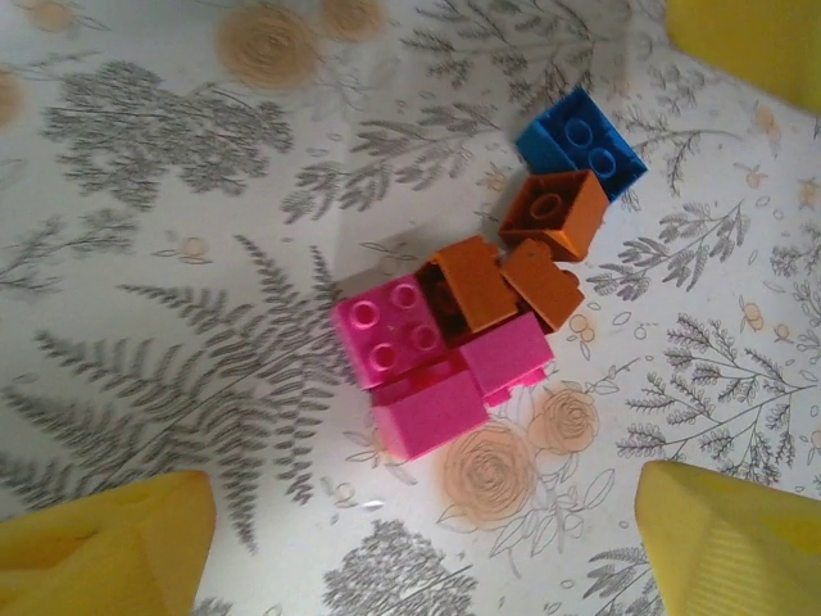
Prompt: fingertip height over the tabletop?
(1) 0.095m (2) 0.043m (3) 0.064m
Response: (1) 0.095m

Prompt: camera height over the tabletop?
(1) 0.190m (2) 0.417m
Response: (1) 0.190m

